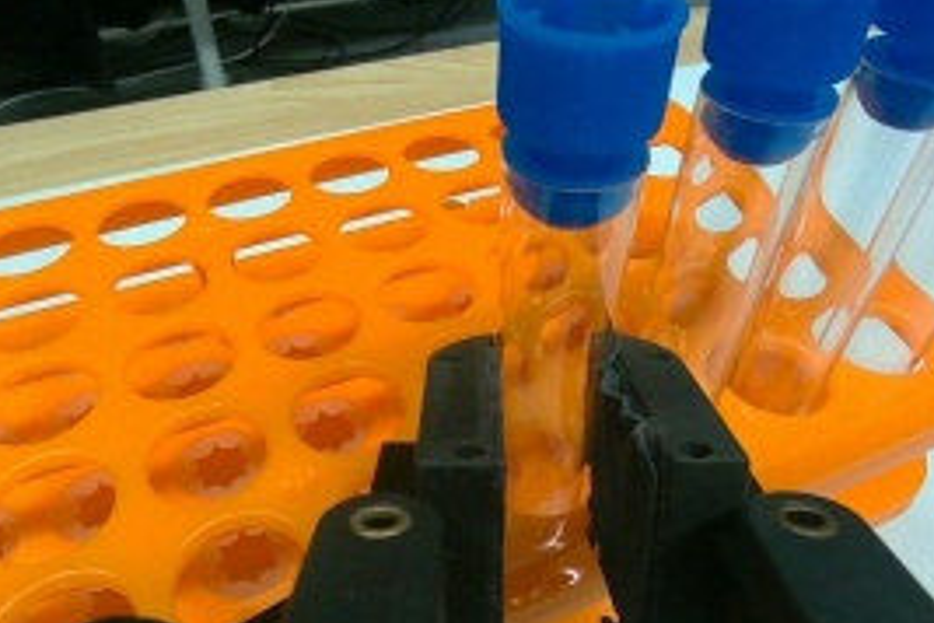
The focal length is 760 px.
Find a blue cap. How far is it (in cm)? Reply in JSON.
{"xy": [792, 1], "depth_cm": 6.9}
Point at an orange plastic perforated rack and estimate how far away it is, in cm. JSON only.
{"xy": [75, 386], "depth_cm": 12.8}
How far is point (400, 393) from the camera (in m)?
0.12
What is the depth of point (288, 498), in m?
0.11
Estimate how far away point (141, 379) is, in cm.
12.9
